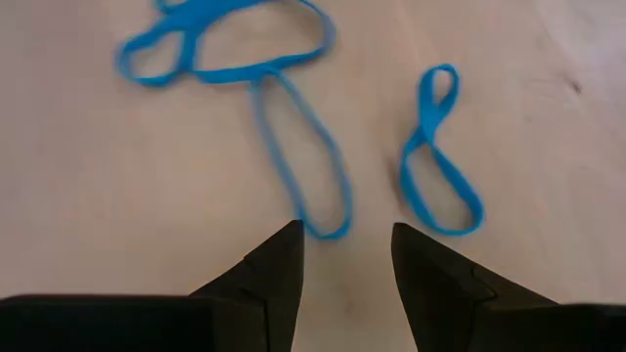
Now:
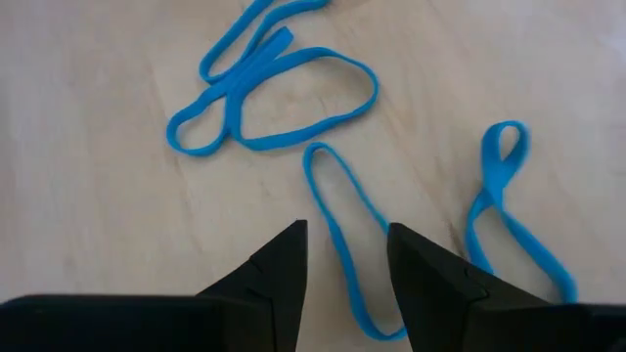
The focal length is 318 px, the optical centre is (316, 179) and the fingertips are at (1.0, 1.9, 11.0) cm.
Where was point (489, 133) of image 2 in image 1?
[426, 77]
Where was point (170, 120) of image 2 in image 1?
[122, 46]
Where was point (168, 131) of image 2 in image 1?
[120, 57]
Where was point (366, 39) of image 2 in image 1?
out of view
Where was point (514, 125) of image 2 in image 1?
[449, 70]
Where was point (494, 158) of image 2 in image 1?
[429, 101]
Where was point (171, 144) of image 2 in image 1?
[121, 71]
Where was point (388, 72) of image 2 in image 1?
[341, 18]
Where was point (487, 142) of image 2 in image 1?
[424, 85]
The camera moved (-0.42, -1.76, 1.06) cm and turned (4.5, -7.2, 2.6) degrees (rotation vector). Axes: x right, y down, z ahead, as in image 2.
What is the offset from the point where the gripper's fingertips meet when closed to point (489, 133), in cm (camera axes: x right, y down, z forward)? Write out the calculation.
In image 1: (426, 77)
Lens distortion: small
Without the rotation = (426, 77) rotated by (-4.5, 7.2, -2.6) degrees = (465, 94)
Shift in y = 94 − 133 = -39 px
Pixels from centre = 94 − 179 = -85 px
Depth = (focal length × move down − pixels from centre × move ahead) ÷ shift = (318 × (-1.76) − (-85) × 1.06) ÷ (-39) = (-559.68 − (-90.1)) ÷ (-39) = -469.58 ÷ (-39) = 12.0 cm
Right of the camera = (x − centre x) × depth ÷ focal length = (489 − 316) × 12.0 ÷ 318 = 6.5 cm
Down from the camera = (y − centre y) × depth ÷ focal length = (133 − 179) × 12.0 ÷ 318 = -1.7 cm
Offset = (right, down, depth) − fingertips = (6.5, -1.7, 12.0) − (1.0, 1.9, 11.0) = (5.5, -3.6, 1.0) cm
Between the fingers? no
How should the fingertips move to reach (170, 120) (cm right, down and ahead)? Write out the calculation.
In image 1: (122, 46)
Lens distortion: small
Without the rotation = (122, 46) rotated by (-4.5, 7.2, -2.6) degrees = (173, 89)
Shift in y = 89 − 120 = -31 px
Pixels from centre = 89 − 179 = -90 px
Depth = (focal length × move down − pixels from centre × move ahead) ÷ shift = (318 × (-1.76) − (-90) × 1.06) ÷ (-31) = (-559.68 − (-95.4)) ÷ (-31) = -464.28 ÷ (-31) = 15.0 cm
Right of the camera = (x − centre x) × depth ÷ focal length = (170 − 316) × 15.0 ÷ 318 = -6.9 cm
Down from the camera = (y − centre y) × depth ÷ focal length = (120 − 179) × 15.0 ÷ 318 = -2.8 cm
Offset = (right, down, depth) − fingertips = (-6.9, -2.8, 15.0) − (1.0, 1.9, 11.0) = (-7.9, -4.7, 4.0) cm
Between the fingers? no
